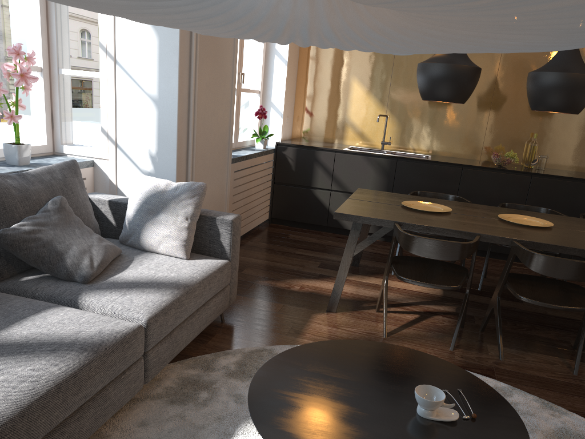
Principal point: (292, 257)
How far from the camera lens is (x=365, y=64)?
553cm

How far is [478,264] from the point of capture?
15.8 feet

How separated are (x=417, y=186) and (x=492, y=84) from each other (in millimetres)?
1380

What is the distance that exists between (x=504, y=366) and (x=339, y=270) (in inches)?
45.1

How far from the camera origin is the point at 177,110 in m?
3.24

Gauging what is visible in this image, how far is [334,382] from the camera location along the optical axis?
166 centimetres

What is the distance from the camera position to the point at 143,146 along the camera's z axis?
3366 millimetres

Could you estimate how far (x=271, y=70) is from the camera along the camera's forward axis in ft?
17.5

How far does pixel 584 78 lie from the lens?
2999mm

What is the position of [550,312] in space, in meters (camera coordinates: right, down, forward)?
(1.93, 0.41, 3.78)

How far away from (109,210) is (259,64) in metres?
10.9

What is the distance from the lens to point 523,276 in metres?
3.19

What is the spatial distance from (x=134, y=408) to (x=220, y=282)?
88 cm

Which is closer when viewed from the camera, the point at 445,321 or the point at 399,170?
the point at 445,321

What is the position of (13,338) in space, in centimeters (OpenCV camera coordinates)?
(-99, 29, 180)

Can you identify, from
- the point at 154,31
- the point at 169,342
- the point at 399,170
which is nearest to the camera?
the point at 169,342

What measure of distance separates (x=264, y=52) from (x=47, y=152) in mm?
2677

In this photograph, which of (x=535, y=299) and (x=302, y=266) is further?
(x=302, y=266)

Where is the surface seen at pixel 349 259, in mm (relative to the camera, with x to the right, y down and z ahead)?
(374, 11, 3323)

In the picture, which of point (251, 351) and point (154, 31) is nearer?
point (251, 351)

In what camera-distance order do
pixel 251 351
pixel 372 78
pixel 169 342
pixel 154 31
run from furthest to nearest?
pixel 372 78 > pixel 154 31 > pixel 251 351 > pixel 169 342

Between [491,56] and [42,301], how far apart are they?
16.0 ft

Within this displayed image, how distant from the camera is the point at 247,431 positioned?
6.90ft
